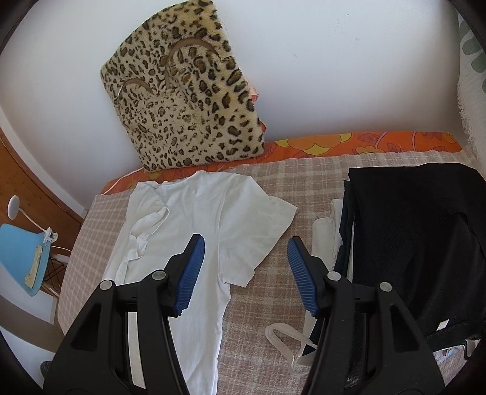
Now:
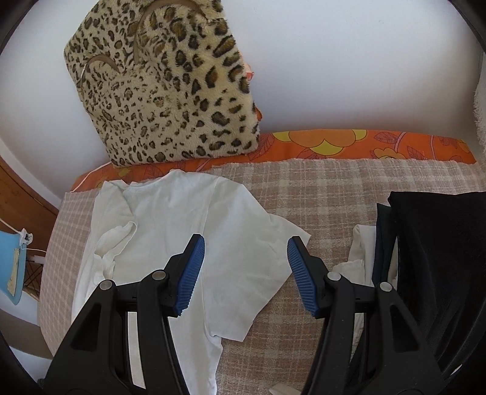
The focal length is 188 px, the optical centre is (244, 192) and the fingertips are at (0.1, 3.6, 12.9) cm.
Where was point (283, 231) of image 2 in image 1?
[279, 206]
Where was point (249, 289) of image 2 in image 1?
[252, 246]
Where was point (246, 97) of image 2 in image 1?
[252, 114]
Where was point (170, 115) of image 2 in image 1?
[196, 129]
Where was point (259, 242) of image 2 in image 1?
[261, 214]
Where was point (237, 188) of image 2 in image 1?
[247, 179]
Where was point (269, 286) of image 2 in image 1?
[267, 243]
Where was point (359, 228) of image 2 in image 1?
[333, 201]
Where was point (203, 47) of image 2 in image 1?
[219, 78]
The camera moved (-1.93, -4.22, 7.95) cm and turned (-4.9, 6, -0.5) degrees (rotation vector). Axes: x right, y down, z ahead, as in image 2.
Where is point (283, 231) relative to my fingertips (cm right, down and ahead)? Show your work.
Same point in image 1: (279, 206)
Lens distortion: small
Without the rotation = (279, 206) rotated by (4.9, -6, 0.5) degrees = (259, 190)
Shift in y = 190 - 231 = -41 px
Pixels from centre = 190 - 192 = -2 px
Depth = (focal length * move down - pixels from centre * move ahead) / shift = (188 * (-4.22) - (-2) * 7.95) / (-41) = (-793.36 - (-15.9)) / (-41) = -777.46 / (-41) = 19.0 cm
Right of the camera ~ 4.1 cm
Down from the camera ~ 4.1 cm
From the fingertips = (right, down, depth) - fingertips = (4.1, 4.1, 19.0) - (0.1, 3.6, 12.9) = (4.0, 0.5, 6.1) cm
Between the fingers? no
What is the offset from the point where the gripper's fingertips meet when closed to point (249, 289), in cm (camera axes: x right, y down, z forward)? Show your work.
Same point in image 1: (252, 246)
Lens distortion: too large to triangulate
Depth by eye ~ 16.3 cm
Right of the camera ~ 0.5 cm
Down from the camera ~ 9.4 cm
From the fingertips = (right, down, depth) - fingertips = (0.5, 9.4, 16.3) - (0.1, 3.6, 12.9) = (0.4, 5.8, 3.4) cm
Between the fingers? no
